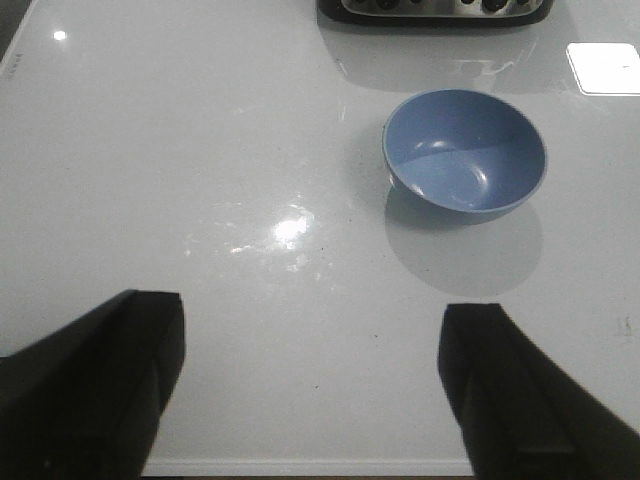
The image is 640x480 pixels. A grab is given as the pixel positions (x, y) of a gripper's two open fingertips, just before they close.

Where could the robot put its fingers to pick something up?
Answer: [[468, 197], [505, 254]]

